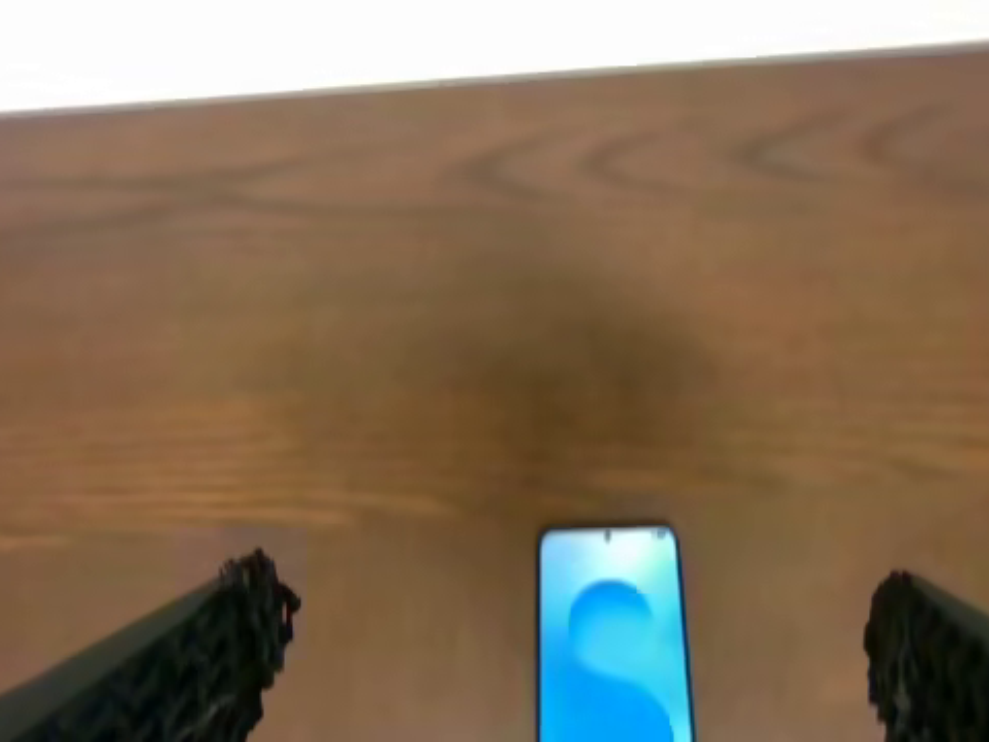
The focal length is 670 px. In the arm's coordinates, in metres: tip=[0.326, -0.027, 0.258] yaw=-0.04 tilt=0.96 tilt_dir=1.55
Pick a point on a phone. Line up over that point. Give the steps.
Phone: pixel (615, 656)
Where the gripper would land: (584, 699)
Offset right in the image: about 0.015 m
Offset up in the image: about 0.020 m
Image right, in the arm's axes = (cos(yaw), sin(yaw)) = (cos(-0.04), sin(-0.04)) = (0.999, -0.040)
Image up, in the arm's axes = (-sin(yaw), cos(yaw)) = (0.040, 0.999)
Move = offset right * image right + offset up * image up = 0.015 * (0.999, -0.040) + 0.020 * (0.040, 0.999) = (0.016, 0.019) m
Goal = tip + move = (0.326, -0.027) + (0.016, 0.019) = (0.342, -0.008) m
Length of the move = sqrt(0.016^2 + 0.019^2) = 0.025 m
Already lined up (within 0.02 m)? 0.025 >= 0.02, so no
